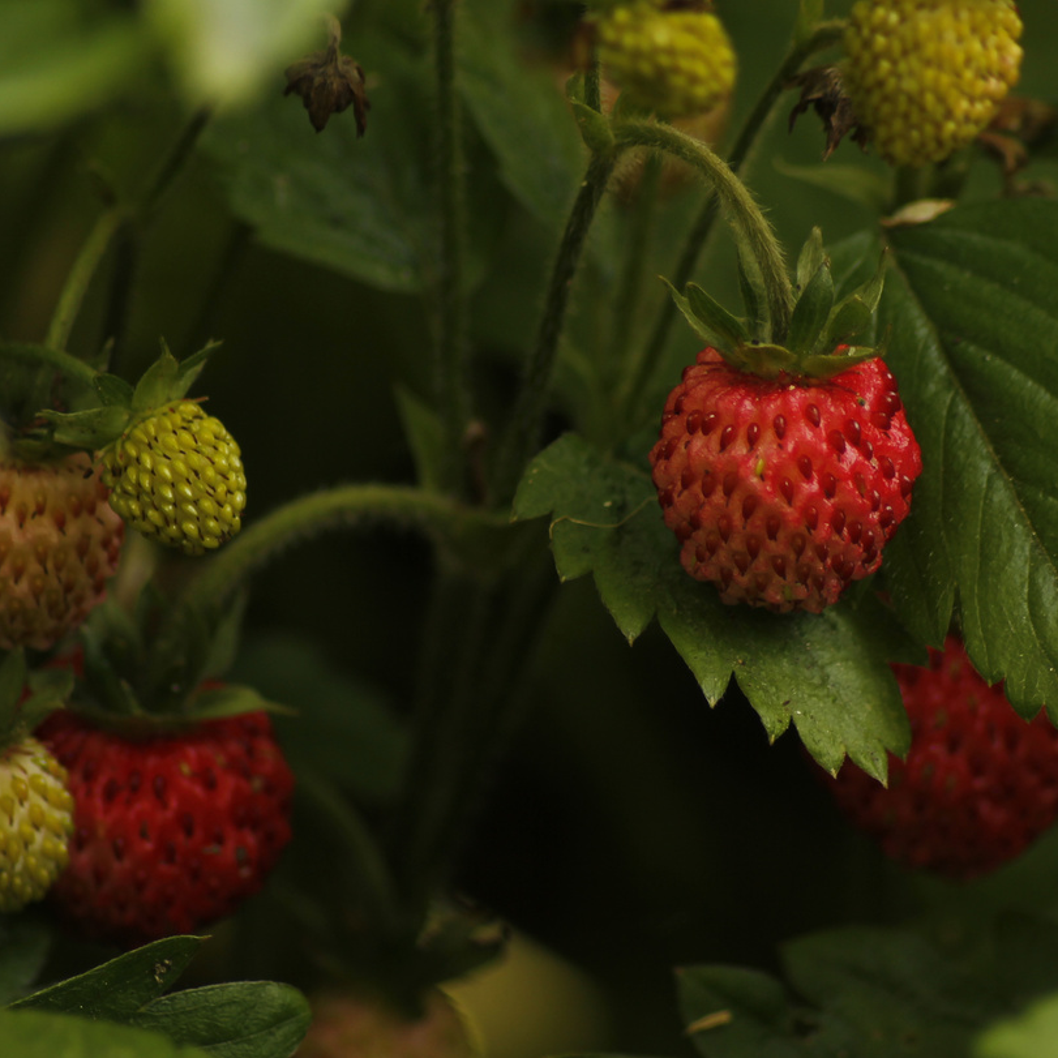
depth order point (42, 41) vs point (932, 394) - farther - Point (932, 394)
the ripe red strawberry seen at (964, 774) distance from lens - 6in
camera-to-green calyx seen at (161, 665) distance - 6in
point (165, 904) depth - 6in
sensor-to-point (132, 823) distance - 5in
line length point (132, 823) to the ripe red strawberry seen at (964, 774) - 2in
